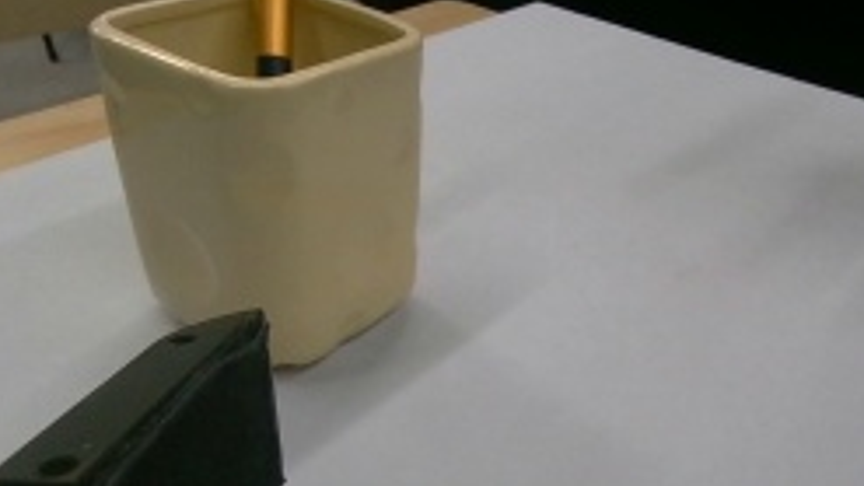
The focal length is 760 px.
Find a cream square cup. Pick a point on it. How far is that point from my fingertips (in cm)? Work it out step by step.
Where the fingertips would meet: pixel (599, 353), depth ≈ 11.2 cm
Cream square cup: pixel (267, 162), depth ≈ 22.0 cm
Forward = object depth − fingertip depth = 22.0 − 11.2 = 10.8 cm
Right of the fingertips ≈ -8.7 cm
Down from the fingertips ≈ -5.3 cm
Straight-line distance = √(forward² + right² + down²) = √(10.8² + (-8.7)² + (-5.3)²) = 14.8 cm
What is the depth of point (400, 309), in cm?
31.9
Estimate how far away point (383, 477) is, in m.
0.25
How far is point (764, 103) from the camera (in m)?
0.55
